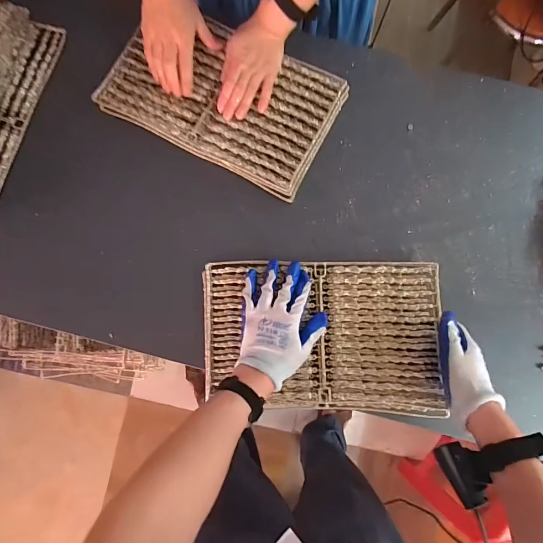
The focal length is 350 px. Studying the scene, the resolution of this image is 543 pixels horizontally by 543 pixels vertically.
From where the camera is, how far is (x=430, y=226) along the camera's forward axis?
0.58 m

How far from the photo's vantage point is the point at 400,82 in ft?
1.94

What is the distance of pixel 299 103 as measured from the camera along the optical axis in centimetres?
58.0

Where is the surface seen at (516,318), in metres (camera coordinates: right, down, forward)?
(0.408, 0.078, 0.583)

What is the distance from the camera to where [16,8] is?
0.55 meters

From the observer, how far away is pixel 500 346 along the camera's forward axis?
58.5cm

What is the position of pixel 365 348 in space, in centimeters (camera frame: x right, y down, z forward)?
(14.3, 11.8, 53.7)

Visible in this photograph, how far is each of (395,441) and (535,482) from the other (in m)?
0.98

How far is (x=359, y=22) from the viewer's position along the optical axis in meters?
0.73

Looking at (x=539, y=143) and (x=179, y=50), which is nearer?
(x=179, y=50)

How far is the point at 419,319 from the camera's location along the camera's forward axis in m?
0.54

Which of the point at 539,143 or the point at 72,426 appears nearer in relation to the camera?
the point at 539,143

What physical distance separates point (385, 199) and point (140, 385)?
1.08 meters

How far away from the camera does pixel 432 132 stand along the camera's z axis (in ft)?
1.95

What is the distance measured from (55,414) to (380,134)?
1351mm

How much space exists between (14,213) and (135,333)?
274 millimetres

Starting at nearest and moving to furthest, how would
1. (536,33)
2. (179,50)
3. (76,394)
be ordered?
(179,50) < (536,33) < (76,394)

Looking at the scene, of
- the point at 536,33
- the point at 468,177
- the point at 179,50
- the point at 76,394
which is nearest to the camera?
the point at 179,50

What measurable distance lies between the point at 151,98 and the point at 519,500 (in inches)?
28.42

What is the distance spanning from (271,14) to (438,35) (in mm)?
1183

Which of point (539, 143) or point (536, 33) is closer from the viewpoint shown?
point (539, 143)

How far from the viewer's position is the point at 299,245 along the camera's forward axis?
1.907ft

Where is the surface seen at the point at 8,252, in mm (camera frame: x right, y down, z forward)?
(-414, -29, 552)
